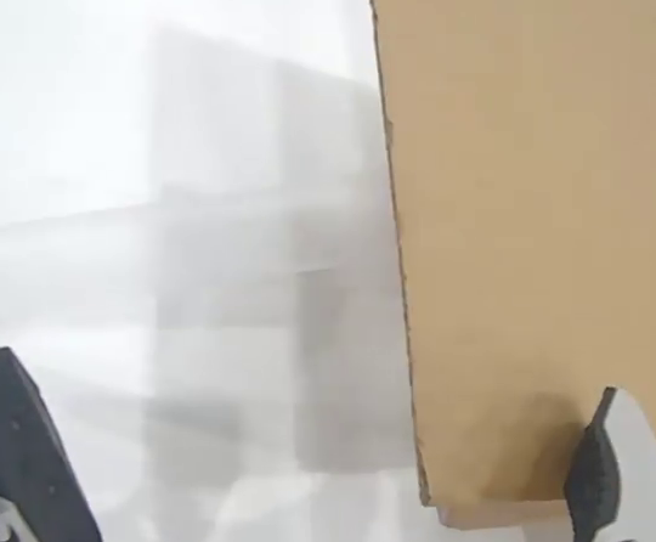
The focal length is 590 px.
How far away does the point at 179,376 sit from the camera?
0.797 feet

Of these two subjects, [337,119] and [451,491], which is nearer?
[451,491]

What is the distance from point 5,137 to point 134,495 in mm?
156

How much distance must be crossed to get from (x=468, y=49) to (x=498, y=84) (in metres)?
0.013

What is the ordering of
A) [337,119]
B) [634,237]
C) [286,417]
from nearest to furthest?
[634,237] → [286,417] → [337,119]

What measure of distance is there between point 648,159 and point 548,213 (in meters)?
0.048

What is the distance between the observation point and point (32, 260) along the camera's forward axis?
0.746 feet

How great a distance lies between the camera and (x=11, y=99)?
0.253m

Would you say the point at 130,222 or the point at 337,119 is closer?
the point at 130,222

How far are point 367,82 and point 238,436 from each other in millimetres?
240

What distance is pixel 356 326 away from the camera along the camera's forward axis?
300mm

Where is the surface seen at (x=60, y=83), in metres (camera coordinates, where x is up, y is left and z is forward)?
(0.084, 0.120, 0.270)

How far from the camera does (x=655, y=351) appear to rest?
16.2 centimetres

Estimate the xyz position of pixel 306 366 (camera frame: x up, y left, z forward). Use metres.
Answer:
(-0.045, 0.010, 0.275)

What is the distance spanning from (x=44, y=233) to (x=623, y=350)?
21.3 centimetres

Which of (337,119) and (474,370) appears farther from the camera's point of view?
(337,119)

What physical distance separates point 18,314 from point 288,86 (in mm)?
199

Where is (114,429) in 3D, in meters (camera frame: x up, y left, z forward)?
(-0.062, 0.084, 0.220)

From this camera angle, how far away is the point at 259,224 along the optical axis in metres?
0.295

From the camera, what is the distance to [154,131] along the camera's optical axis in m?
0.288

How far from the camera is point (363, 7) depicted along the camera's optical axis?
0.407 metres

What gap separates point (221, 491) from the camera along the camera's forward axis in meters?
0.230

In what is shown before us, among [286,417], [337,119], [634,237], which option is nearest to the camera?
[634,237]
